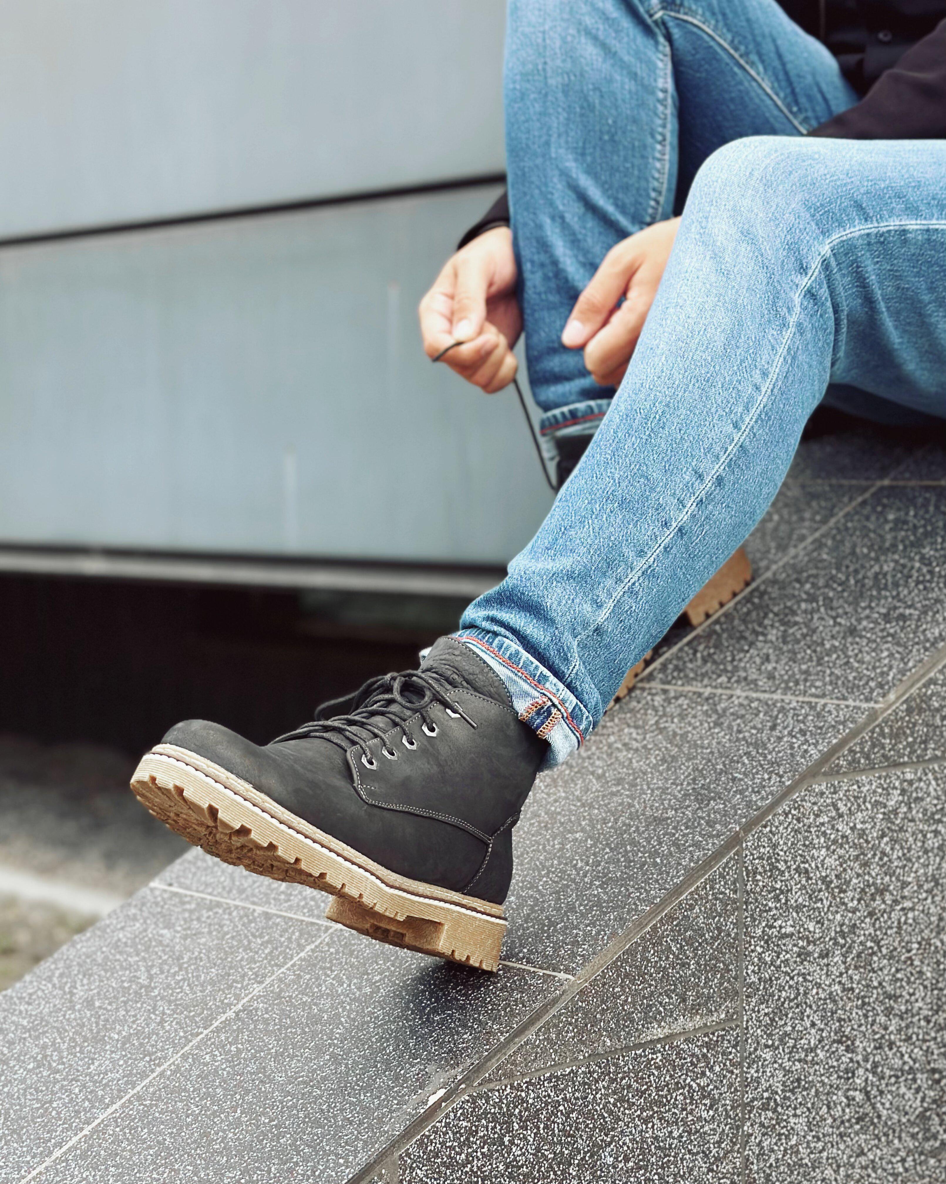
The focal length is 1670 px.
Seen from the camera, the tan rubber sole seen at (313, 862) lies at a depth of 46 inches.
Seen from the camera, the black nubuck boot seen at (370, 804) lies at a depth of 47 inches.
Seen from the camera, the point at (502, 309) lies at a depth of 69 inches.
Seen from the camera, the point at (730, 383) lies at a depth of 50 inches.
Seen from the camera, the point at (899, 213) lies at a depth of 53 inches.
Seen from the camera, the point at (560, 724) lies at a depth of 49 inches.
